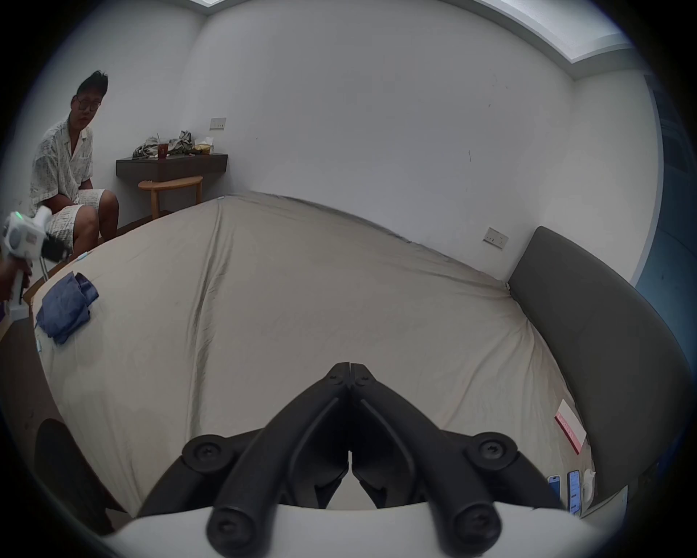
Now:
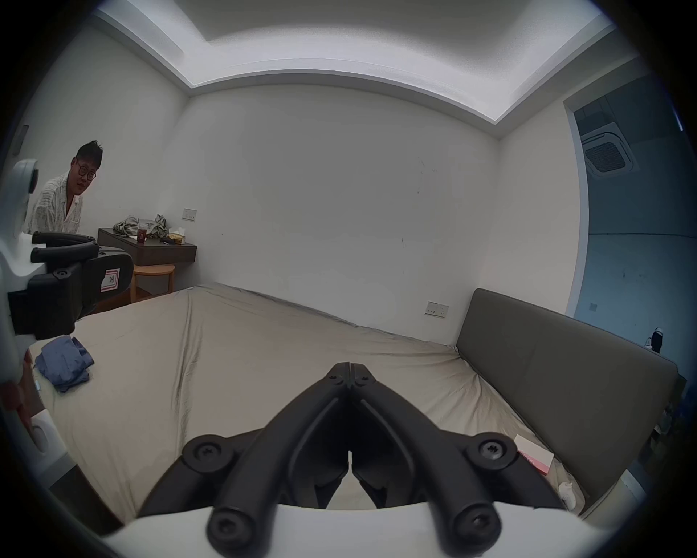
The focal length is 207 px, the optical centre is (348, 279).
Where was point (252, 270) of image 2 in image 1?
[291, 174]
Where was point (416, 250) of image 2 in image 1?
[483, 167]
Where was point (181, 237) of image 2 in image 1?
[209, 146]
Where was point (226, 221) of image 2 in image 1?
[261, 123]
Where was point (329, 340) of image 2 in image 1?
[382, 254]
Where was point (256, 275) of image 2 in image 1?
[297, 180]
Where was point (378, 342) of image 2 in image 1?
[433, 263]
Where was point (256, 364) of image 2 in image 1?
[299, 276]
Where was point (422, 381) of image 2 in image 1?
[481, 315]
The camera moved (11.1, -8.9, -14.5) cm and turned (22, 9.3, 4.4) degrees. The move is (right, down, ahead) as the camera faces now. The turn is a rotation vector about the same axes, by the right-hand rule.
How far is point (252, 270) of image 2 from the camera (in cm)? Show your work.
Same point in image 1: (291, 174)
Lens distortion: too large to triangulate
Estimated depth ≈ 146.1 cm
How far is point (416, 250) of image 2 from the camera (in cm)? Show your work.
Same point in image 1: (483, 167)
Lens distortion: too large to triangulate
Estimated depth ≈ 141.0 cm
